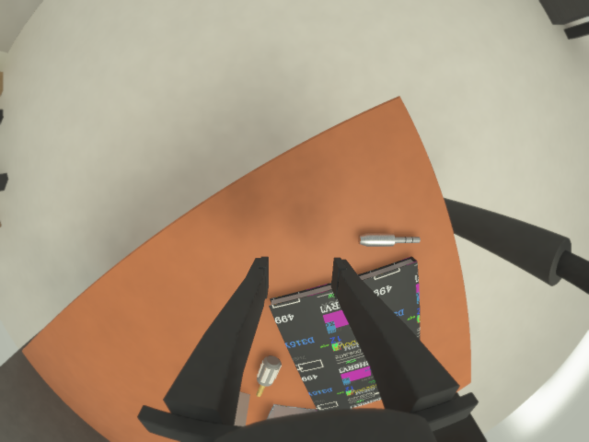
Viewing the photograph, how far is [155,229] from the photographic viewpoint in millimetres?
866

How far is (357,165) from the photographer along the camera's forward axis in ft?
0.64

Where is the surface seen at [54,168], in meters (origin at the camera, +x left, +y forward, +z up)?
(1.312, 0.781, 0.284)

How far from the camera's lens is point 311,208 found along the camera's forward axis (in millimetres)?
202

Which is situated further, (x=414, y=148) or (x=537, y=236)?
(x=537, y=236)

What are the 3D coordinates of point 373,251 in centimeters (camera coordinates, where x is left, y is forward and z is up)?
(-7.4, 21.2, -2.9)

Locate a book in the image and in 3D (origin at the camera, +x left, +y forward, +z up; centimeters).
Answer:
(333, 339), at (-4.1, 22.0, -12.3)

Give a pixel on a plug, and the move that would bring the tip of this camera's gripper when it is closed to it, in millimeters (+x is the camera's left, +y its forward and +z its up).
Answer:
[385,239], offset (-76, 38, 19)

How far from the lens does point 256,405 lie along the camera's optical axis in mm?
268

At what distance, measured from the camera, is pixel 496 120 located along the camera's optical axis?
0.76 metres

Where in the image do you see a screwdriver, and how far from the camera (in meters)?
(268, 373), 0.222 meters

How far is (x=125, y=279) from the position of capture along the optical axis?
0.22 metres

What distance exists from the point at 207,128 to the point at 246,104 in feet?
0.55

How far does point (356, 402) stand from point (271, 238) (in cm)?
26.6

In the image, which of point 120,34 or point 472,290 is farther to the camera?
point 472,290

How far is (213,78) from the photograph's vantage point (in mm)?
734

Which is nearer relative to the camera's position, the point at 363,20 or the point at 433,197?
the point at 433,197

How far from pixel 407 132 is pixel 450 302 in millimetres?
204

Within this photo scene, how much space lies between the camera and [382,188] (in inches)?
7.81

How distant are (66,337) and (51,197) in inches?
45.95
